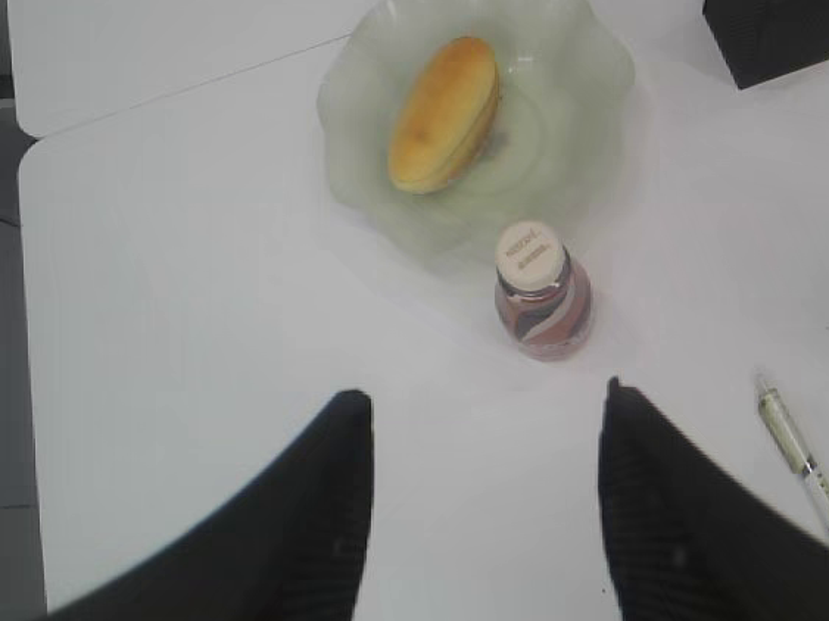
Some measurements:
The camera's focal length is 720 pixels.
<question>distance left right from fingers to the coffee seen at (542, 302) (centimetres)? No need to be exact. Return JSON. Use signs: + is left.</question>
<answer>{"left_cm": -3}</answer>
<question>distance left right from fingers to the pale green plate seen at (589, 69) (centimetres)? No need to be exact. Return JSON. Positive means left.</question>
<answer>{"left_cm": -8}</answer>
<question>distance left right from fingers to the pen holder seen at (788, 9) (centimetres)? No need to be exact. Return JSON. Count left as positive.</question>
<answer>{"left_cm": -18}</answer>
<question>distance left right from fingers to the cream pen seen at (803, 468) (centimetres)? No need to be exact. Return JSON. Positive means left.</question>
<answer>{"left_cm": -19}</answer>
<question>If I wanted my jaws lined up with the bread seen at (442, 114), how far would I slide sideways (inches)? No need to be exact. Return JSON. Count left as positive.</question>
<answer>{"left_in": 1}</answer>
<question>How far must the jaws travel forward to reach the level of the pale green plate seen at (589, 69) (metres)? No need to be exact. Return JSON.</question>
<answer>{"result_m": 0.42}</answer>
